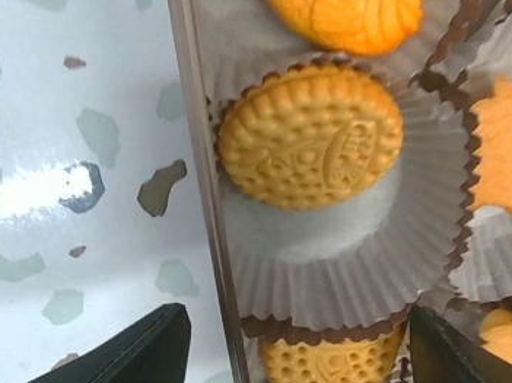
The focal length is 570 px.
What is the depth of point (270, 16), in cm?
14.3
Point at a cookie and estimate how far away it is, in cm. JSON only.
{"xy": [308, 140], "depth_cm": 14.2}
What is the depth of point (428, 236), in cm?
16.4
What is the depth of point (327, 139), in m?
0.14
